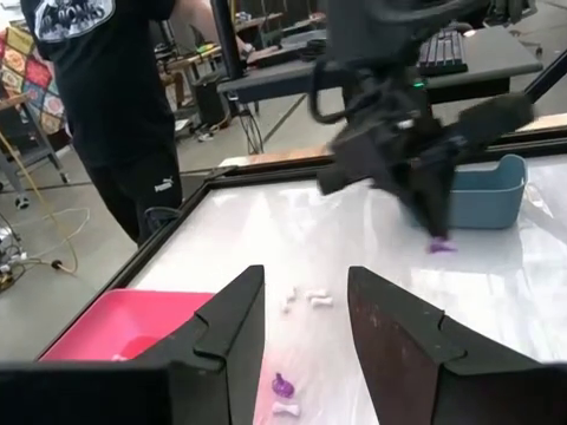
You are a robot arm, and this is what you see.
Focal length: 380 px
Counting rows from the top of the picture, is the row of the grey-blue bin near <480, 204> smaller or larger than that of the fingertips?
The row number is smaller for the grey-blue bin near <480, 204>.
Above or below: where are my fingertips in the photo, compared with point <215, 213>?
The fingertips appear below point <215, 213> in the photo.
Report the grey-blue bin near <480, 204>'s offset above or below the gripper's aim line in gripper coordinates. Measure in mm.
Move the gripper 86 mm down.
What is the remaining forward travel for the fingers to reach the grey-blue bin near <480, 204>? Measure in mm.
Roughly 332 mm.
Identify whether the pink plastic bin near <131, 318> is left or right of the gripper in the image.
For the pink plastic bin near <131, 318>, it's left.
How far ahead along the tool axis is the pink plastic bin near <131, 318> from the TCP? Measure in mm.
282 mm forward.
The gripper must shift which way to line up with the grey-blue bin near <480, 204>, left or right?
Easy: right.
